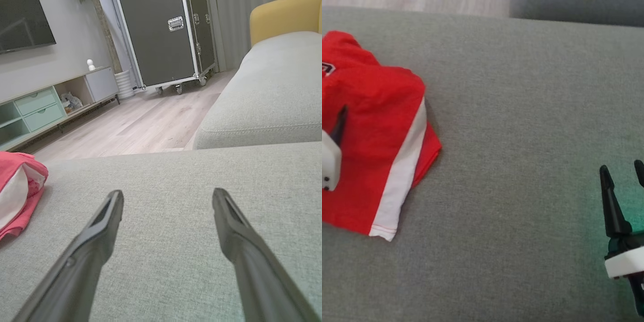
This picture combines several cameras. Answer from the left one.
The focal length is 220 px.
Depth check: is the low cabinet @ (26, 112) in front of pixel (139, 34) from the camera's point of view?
Yes
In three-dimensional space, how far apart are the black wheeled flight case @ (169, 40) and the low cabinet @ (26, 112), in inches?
roughly 62.2 in
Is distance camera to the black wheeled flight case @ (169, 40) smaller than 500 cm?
Yes
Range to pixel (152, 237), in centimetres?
Close to 20.4 cm.
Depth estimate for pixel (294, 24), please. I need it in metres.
It's about 2.112 m away.
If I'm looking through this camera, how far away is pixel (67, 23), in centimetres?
About 280.7 cm.
